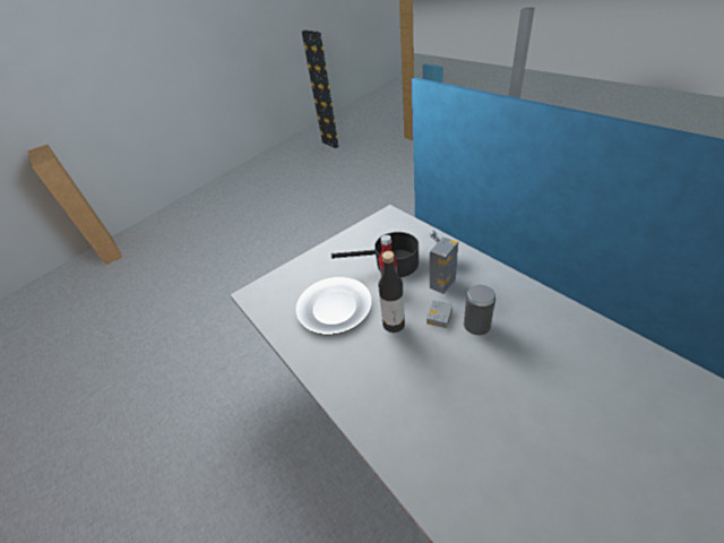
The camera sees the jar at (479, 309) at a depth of 1.10 meters.
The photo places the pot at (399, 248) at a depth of 1.53 meters.
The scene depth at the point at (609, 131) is 1.07 meters.
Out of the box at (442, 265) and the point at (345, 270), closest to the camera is the box at (442, 265).
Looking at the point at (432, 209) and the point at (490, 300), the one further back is the point at (432, 209).
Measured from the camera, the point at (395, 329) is 1.22 meters away.
